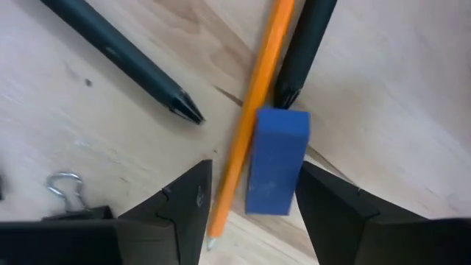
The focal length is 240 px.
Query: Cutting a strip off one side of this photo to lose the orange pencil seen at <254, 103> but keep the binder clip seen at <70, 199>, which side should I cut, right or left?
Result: Right
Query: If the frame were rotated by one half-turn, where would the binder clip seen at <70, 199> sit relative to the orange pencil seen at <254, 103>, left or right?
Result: Right
